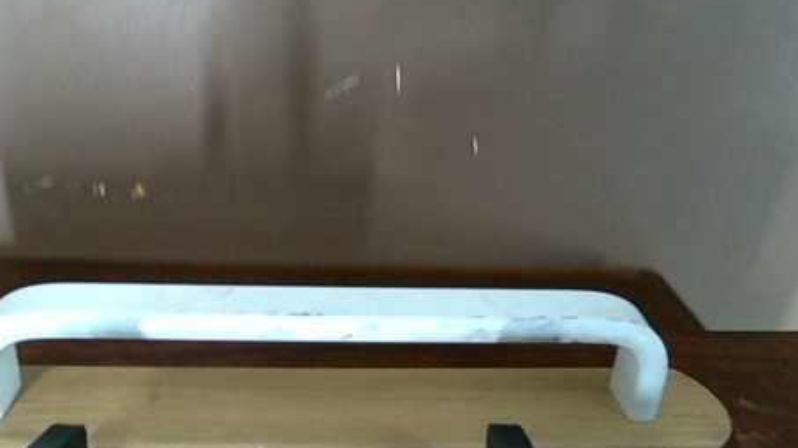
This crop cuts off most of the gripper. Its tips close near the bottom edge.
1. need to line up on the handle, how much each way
left: 59 millimeters and up: 30 millimeters
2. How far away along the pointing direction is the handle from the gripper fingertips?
8 millimeters
